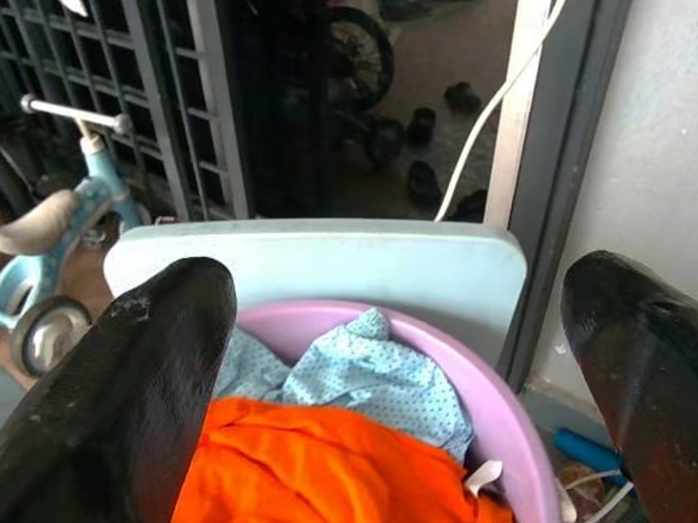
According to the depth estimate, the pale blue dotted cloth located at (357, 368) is 0.45 m from the camera.
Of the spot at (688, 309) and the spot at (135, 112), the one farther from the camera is the spot at (135, 112).
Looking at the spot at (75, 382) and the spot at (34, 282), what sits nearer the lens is the spot at (75, 382).
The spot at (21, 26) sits 1.40 m from the camera.
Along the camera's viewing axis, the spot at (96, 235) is 1.41 m out.
